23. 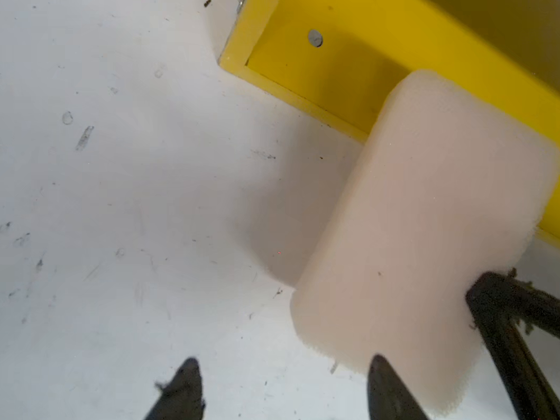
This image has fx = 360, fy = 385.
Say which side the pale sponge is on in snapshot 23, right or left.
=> right
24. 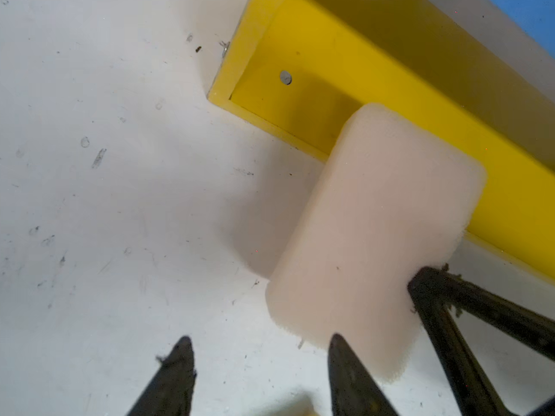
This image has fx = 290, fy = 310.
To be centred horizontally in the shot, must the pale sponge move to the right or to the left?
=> left
